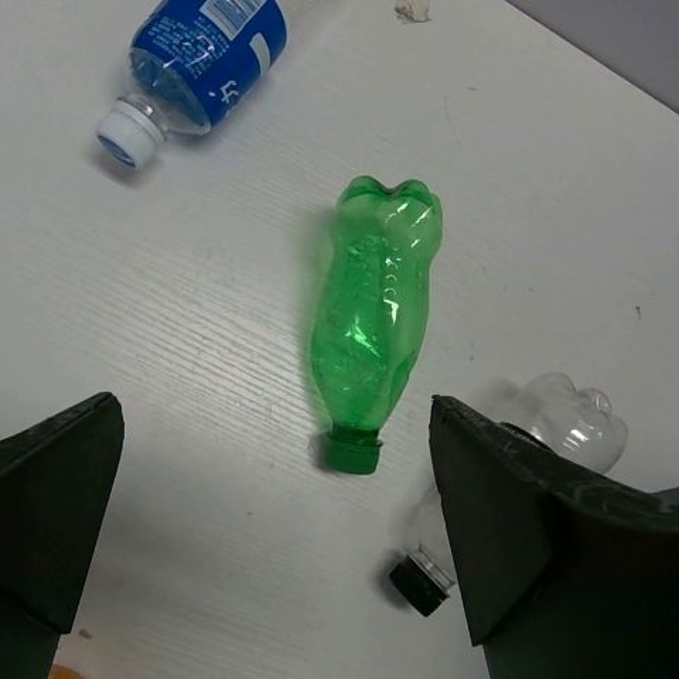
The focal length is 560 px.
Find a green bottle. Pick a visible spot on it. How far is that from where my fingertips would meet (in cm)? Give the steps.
Where the fingertips would meet: pixel (273, 407), depth: about 14.9 cm
Green bottle: pixel (386, 229), depth: about 28.5 cm
Ahead = object depth - fingertip depth = 28.5 - 14.9 = 13.6 cm
Right of the fingertips: about 5.3 cm
Down from the fingertips: about -7.6 cm
Straight-line distance = sqrt(ahead^2 + right^2 + down^2) = sqrt(13.6^2 + 5.3^2 + (-7.6)^2) = 16.5 cm
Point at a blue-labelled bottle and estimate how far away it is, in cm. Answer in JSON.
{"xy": [198, 55], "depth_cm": 27.8}
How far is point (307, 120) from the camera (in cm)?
35.1
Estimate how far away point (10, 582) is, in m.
0.093
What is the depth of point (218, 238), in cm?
32.7
